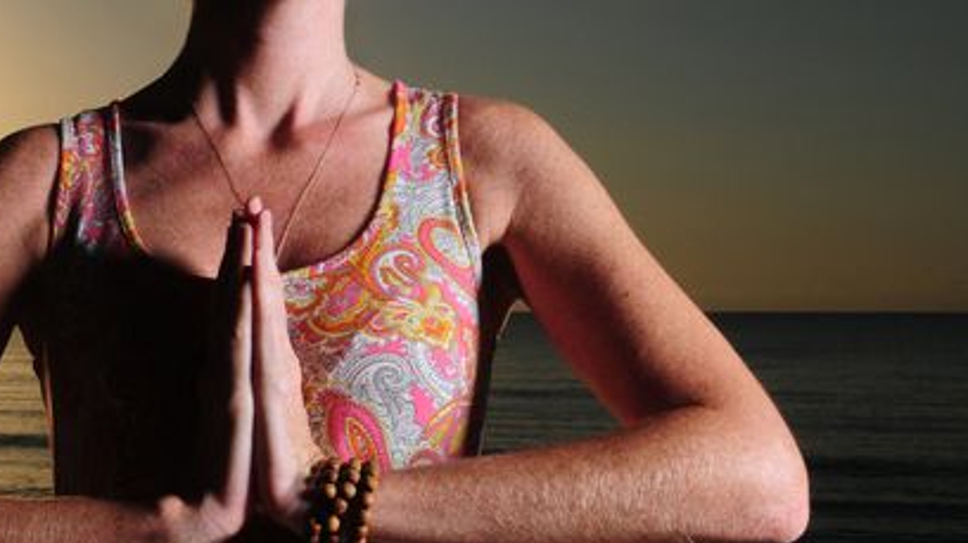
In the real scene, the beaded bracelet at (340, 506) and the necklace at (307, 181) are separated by 0.25 m, point to point.
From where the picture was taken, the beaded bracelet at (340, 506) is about 1.40 m away.
